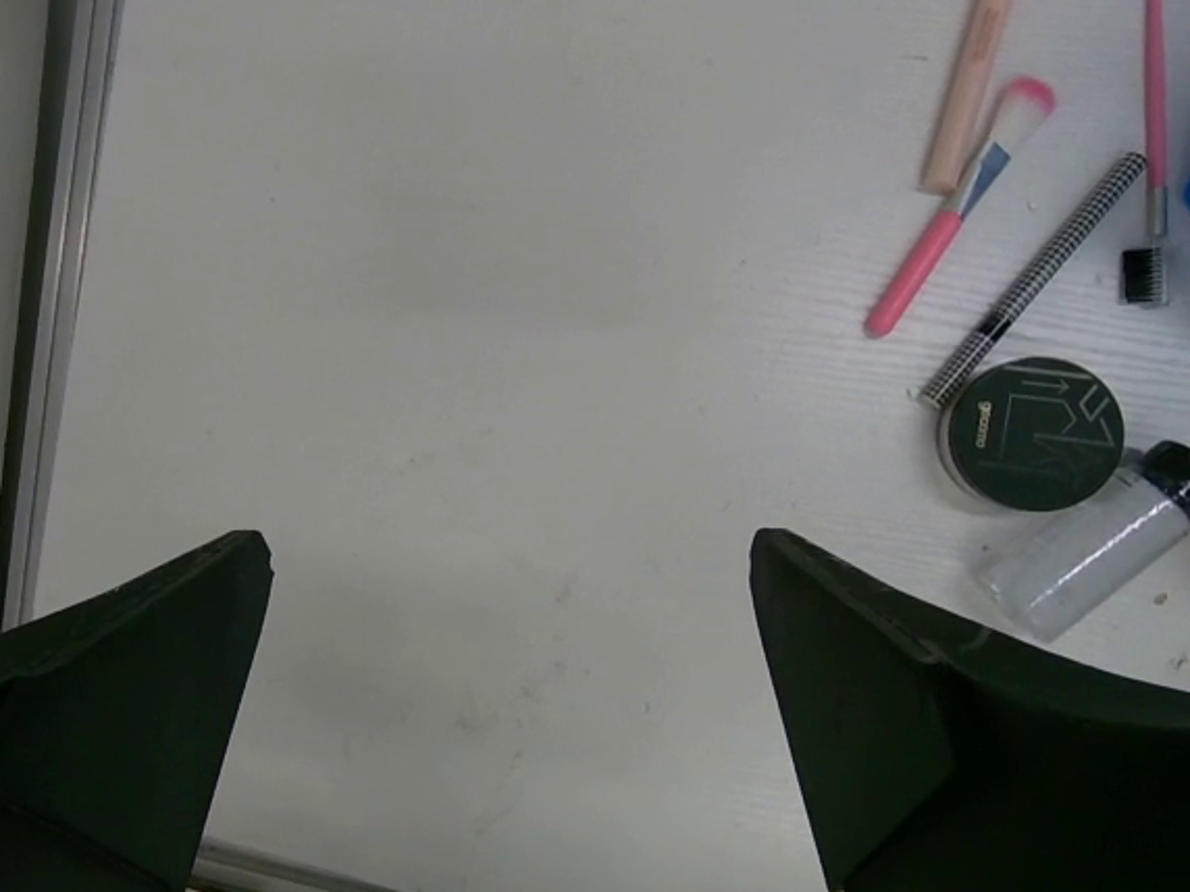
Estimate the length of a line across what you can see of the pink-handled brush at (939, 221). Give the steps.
Real size ≈ 12.4 cm
Edge pixels: (865, 323), (1042, 82)
Size in the image = √((1042 - 865)² + (323 - 82)²) = 299 px
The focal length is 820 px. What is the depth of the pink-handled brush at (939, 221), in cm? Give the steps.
Distance = focal length × real size / size in the image = 820 × 12.4 / 299 = 34.0 cm
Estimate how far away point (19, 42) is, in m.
0.478
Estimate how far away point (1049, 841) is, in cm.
6.3
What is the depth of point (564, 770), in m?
0.382
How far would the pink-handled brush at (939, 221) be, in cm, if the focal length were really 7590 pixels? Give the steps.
Distance = focal length × real size / size in the image = 7590 × 12.4 / 299 = 314.8 cm
